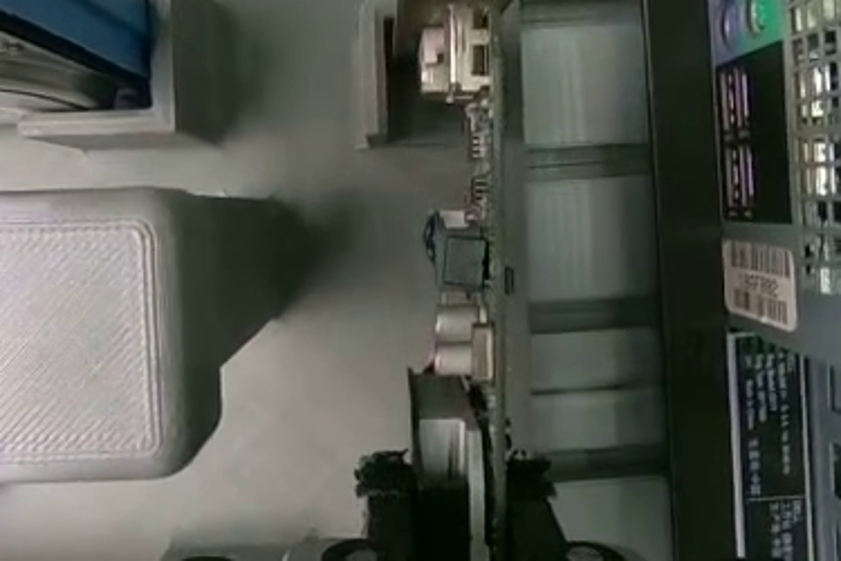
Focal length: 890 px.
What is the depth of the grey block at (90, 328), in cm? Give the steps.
Physical span: about 2.8 cm
Opposite edges: (86, 189), (95, 478)
Apparent span = sqrt((95 - 86)^2 + (478 - 189)^2) = 289 px
Depth = focal length * physical span / apparent span = 890 * 2.8 / 289 = 8.6 cm
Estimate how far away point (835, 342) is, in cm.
16.1
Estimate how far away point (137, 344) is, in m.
0.08
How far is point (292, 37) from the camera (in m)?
0.23
